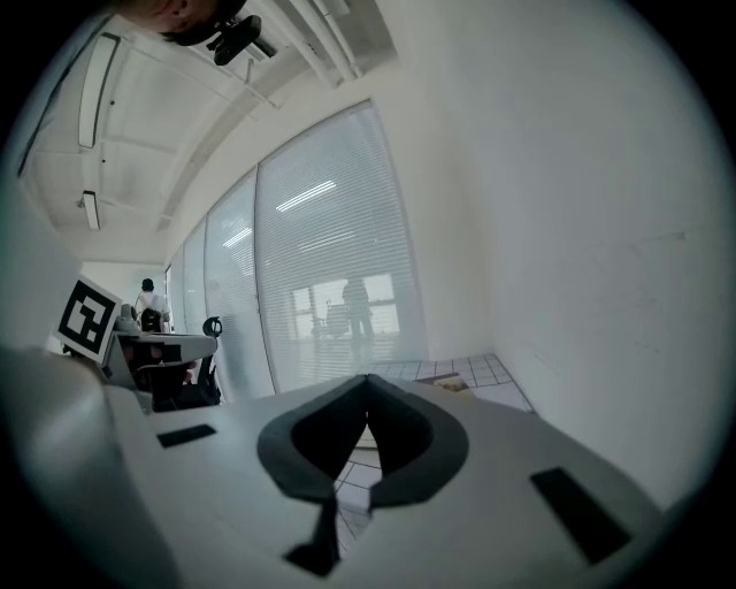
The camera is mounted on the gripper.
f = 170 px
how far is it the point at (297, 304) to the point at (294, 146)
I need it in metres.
That's roughly 1.139 m.
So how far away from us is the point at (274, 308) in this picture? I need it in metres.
Roughly 1.070 m from the viewpoint.
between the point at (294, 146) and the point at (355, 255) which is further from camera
Looks like the point at (294, 146).
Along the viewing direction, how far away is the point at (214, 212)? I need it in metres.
Depth: 1.457 m.
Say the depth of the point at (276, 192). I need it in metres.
The camera is 1.043 m from the point at (276, 192).
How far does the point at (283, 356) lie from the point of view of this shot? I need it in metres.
It's 1.051 m away.
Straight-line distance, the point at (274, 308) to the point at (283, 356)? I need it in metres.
I get 0.321 m.
